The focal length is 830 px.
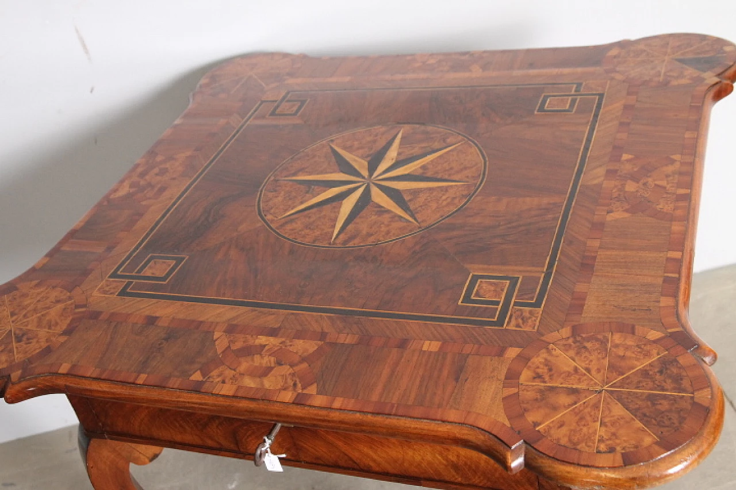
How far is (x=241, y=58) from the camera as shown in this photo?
1991 millimetres

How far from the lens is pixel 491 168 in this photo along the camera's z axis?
146 cm

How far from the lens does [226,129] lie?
1760 mm

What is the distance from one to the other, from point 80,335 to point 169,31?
0.94 m

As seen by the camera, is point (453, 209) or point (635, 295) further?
point (453, 209)

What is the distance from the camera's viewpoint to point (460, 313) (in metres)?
1.16

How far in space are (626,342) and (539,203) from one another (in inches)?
14.2

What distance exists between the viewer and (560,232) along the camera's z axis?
127 cm

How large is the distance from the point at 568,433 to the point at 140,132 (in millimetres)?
1464

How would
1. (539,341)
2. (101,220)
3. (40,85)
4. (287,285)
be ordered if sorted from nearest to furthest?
(539,341)
(287,285)
(101,220)
(40,85)

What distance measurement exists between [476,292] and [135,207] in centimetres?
71

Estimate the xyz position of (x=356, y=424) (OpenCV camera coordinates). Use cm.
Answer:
(-1, 22, 104)

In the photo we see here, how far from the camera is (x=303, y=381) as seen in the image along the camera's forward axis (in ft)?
3.59

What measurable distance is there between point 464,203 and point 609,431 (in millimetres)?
549

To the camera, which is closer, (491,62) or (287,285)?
(287,285)

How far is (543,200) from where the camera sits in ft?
4.43

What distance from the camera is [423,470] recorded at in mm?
1156

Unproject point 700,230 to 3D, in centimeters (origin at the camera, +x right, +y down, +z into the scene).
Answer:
(94, -4, 236)

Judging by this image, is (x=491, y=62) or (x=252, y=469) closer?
(x=491, y=62)

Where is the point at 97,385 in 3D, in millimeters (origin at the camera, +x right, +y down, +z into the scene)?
(-377, 196, 1158)

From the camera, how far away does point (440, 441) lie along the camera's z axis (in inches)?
39.8

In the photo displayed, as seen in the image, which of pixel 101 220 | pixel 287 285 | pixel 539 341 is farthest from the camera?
pixel 101 220

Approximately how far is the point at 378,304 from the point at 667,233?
1.43 ft
